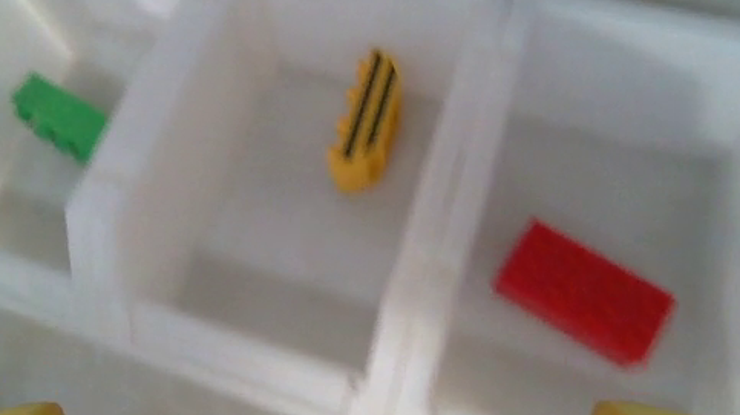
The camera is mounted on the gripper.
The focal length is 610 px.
Does the red brick fit in 0.075 metres of space side to side? -> Yes.
need distance the containers at (x=241, y=360) to the red brick at (x=587, y=291) -> Roughly 0.138 metres.
Estimate how far from the lens the red brick is. -> Roughly 0.238 metres.
